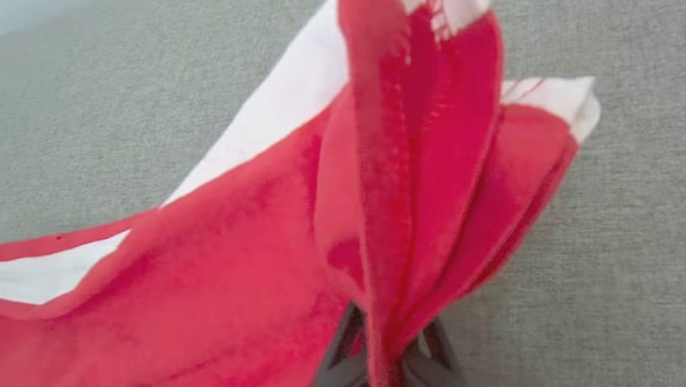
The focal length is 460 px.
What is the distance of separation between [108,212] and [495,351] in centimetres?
19.9

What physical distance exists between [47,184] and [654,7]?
12.43 inches

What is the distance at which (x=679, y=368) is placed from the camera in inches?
4.70

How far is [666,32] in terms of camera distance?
0.537ft

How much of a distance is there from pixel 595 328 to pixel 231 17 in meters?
0.236

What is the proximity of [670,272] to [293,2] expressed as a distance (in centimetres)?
20.8

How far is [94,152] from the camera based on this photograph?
0.272m

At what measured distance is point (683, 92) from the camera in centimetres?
15.1

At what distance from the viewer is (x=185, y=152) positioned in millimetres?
239

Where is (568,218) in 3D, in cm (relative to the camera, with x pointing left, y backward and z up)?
(-7.7, -14.9, -0.8)

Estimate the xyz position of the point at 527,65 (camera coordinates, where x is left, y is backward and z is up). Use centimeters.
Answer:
(-7.4, -18.1, 5.1)

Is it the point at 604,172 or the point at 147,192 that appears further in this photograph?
the point at 147,192

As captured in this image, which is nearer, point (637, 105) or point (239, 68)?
point (637, 105)

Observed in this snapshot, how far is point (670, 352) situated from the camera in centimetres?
12.2

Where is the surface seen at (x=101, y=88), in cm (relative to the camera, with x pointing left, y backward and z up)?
(14.2, -29.4, 6.2)

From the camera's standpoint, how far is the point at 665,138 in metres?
0.147

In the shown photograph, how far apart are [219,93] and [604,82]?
179 millimetres

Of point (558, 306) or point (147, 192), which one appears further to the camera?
point (147, 192)

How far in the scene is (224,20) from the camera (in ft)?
0.877

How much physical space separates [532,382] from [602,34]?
0.135 m

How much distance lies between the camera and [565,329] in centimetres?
13.6
